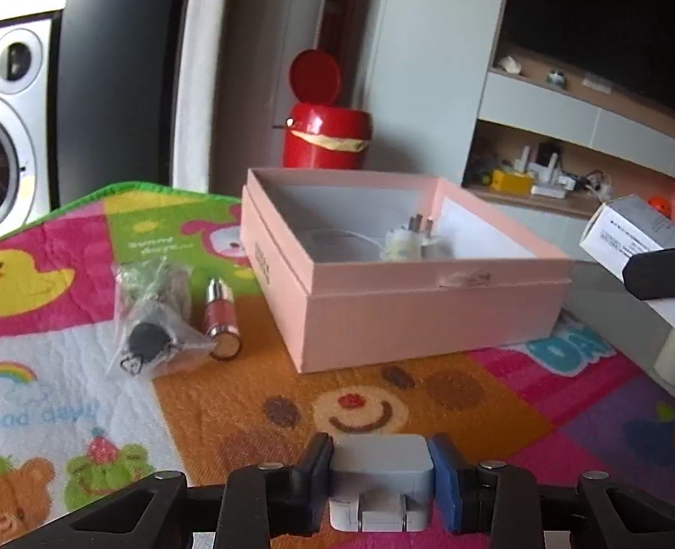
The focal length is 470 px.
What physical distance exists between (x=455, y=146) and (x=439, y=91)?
0.230 m

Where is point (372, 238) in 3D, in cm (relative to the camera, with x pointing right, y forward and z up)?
(3.4, 46.2, 3.6)

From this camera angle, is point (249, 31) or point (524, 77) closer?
point (249, 31)

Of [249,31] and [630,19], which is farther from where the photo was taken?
[630,19]

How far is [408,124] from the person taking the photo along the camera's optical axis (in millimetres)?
1710

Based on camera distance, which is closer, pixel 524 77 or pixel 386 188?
pixel 386 188

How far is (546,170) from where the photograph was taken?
2.157 metres

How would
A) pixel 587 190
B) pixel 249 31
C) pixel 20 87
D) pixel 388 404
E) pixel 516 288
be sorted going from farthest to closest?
pixel 587 190
pixel 249 31
pixel 20 87
pixel 516 288
pixel 388 404

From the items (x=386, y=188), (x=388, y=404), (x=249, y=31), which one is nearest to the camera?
(x=388, y=404)

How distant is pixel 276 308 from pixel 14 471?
19.2cm

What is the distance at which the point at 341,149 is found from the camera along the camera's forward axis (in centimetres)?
127.7

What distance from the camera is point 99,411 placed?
0.216 metres

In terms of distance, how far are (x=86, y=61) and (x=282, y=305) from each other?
3.766 feet

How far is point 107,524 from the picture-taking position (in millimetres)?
70

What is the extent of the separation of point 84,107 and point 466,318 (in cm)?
121.5

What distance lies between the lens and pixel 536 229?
1984 millimetres

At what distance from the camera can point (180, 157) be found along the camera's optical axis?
1.218 metres

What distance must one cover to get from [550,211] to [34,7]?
2115 mm

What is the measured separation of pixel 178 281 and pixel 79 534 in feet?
0.834

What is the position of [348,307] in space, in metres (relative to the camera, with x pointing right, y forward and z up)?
(0.006, 0.257, -0.018)

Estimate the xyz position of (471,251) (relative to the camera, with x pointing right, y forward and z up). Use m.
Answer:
(0.123, 0.427, 0.023)

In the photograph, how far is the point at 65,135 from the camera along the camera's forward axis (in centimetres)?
111.4

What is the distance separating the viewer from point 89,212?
17.33 inches
